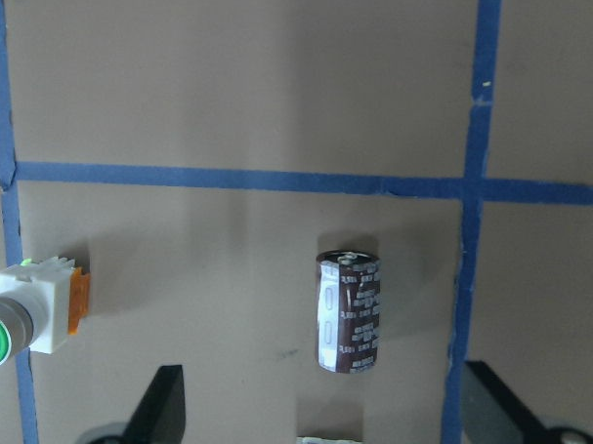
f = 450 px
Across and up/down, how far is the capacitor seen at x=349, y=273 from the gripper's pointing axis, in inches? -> 0.6 in right, 1.0 in up
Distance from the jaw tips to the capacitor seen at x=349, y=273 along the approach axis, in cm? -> 3.9 cm
